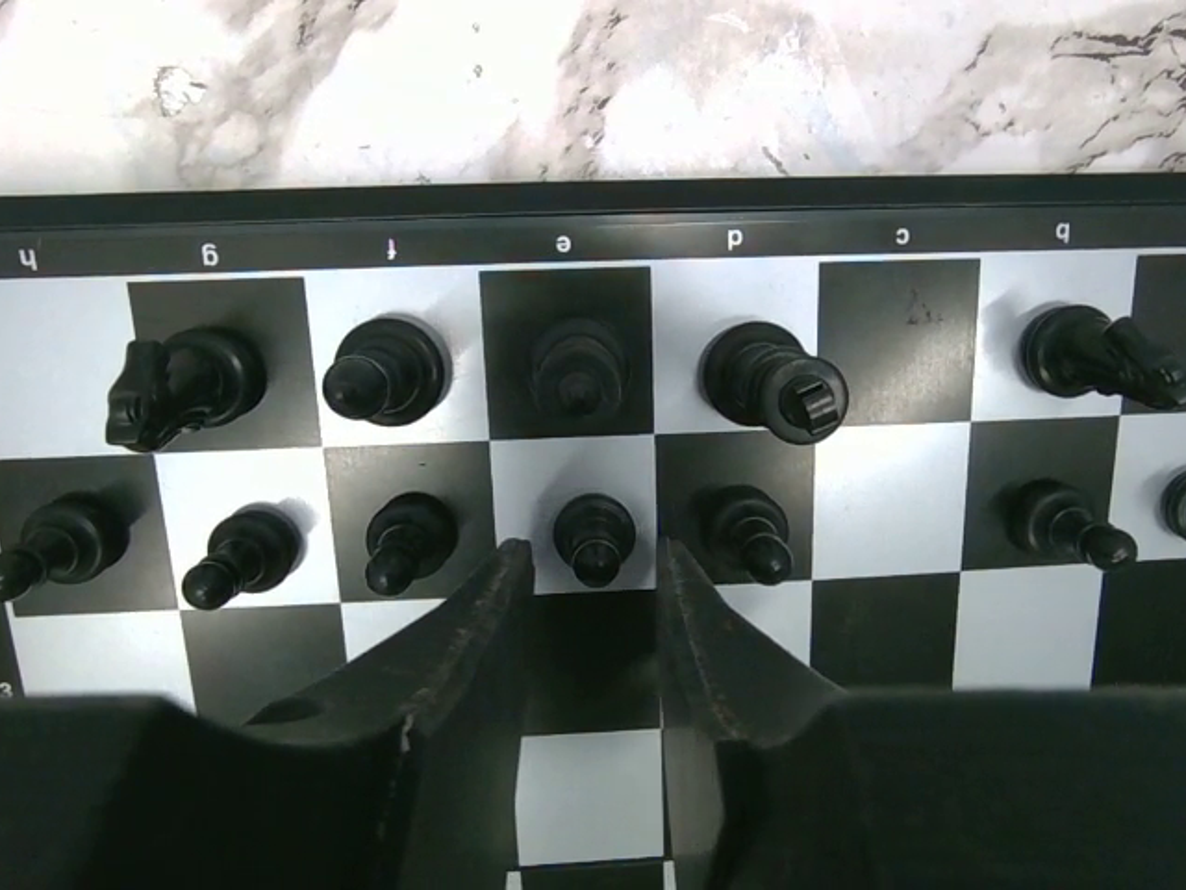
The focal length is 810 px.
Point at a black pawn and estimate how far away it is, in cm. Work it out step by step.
Position in the image: (256, 538)
Opposite edges: (212, 533), (268, 590)
Span in the image = sqrt((268 - 212)^2 + (590 - 533)^2) = 80 px
Actual span: about 1.5 cm
Depth = focal length * actual span / span in the image = 810 * 1.5 / 80 = 15.2 cm
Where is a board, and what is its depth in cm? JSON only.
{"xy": [905, 269], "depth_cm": 15.2}
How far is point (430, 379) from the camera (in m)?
0.144
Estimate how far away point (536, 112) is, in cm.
15.7
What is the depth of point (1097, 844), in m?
0.030
